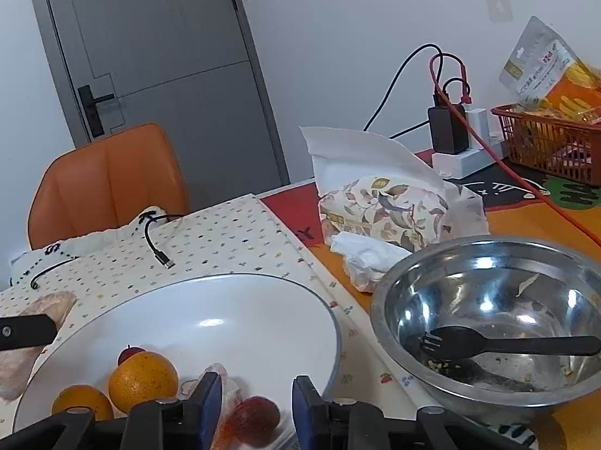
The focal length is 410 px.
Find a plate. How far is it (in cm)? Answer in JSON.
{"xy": [266, 328], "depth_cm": 26.9}
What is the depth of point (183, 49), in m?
1.537
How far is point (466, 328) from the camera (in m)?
0.219
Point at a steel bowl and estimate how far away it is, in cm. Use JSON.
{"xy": [499, 286], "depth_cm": 21.8}
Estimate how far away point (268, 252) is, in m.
0.417
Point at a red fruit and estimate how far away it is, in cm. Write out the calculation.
Location: (254, 419)
Edges: (232, 411), (274, 428)
Span in the image = sqrt((274 - 232)^2 + (428 - 411)^2) = 45 px
Actual span ≈ 2.2 cm
Distance from the camera = focal length * actual span / span in the image = 410 * 2.2 / 45 = 20.0 cm
